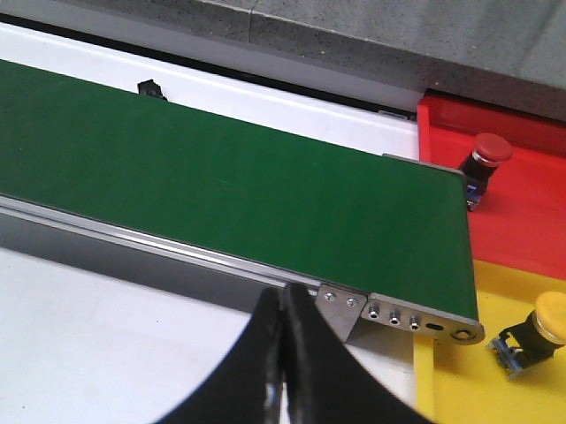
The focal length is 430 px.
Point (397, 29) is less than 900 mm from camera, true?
yes
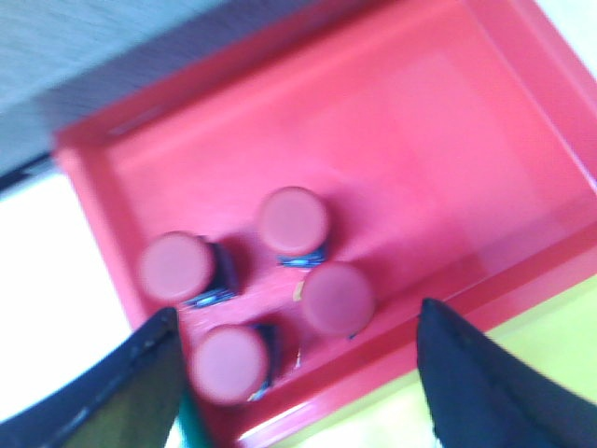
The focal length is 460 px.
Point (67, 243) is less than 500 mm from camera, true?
yes
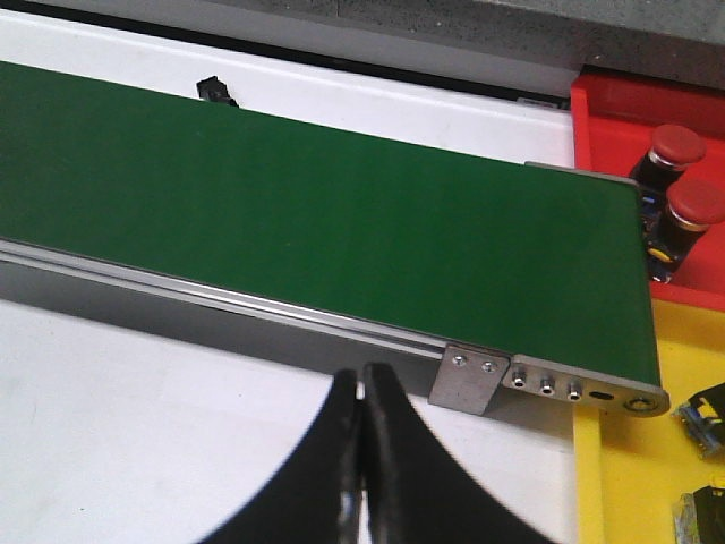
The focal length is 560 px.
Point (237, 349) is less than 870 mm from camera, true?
yes
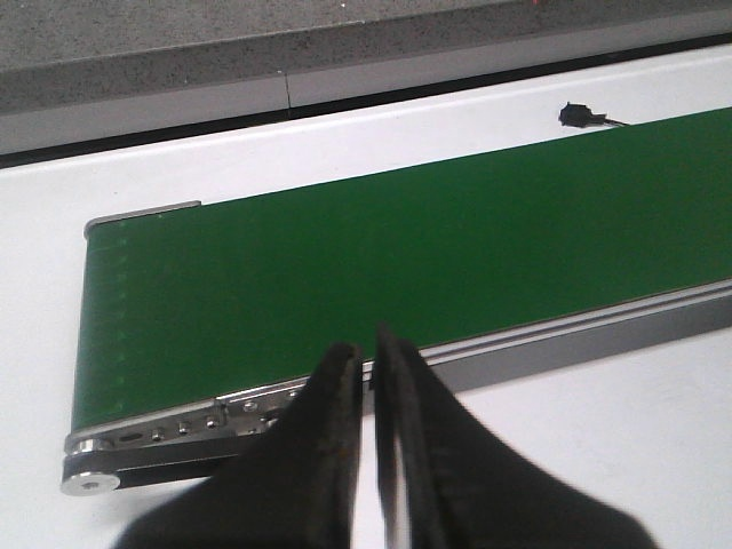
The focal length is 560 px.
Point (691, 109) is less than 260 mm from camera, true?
no
